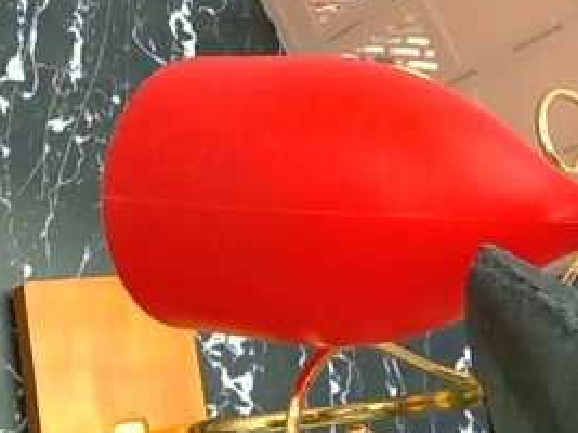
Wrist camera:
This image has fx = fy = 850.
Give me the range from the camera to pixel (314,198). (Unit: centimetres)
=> about 20.6 centimetres
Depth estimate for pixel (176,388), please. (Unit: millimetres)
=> about 564 millimetres
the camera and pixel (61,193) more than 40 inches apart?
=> no
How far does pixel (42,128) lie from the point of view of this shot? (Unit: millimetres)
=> about 576 millimetres
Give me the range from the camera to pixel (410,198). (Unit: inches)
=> about 7.9 inches
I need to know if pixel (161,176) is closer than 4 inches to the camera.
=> no
